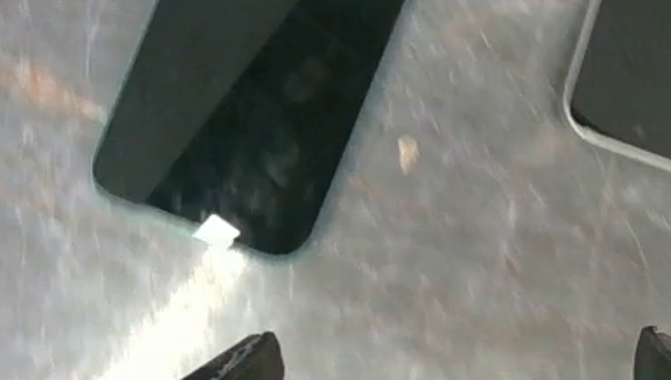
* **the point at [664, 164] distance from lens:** 9.7 inches.
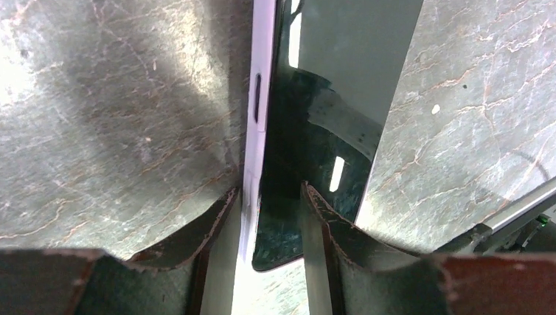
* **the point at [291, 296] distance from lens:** 8.4 inches.
